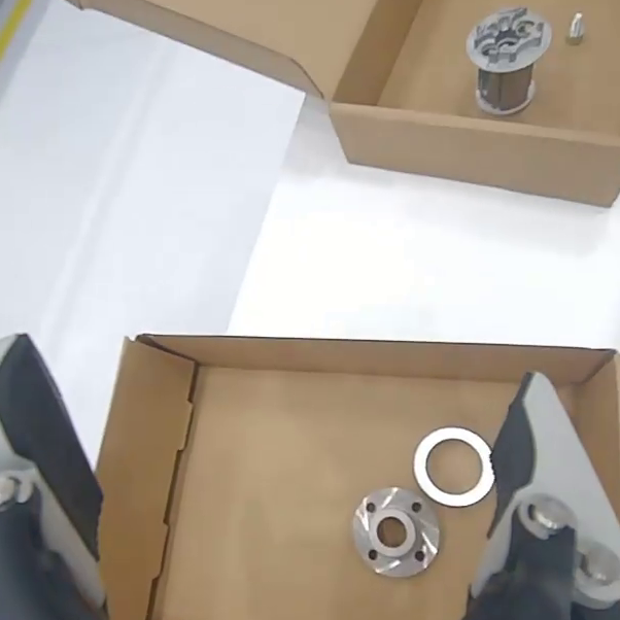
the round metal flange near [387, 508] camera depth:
0.32 m
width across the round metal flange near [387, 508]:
0.05 m
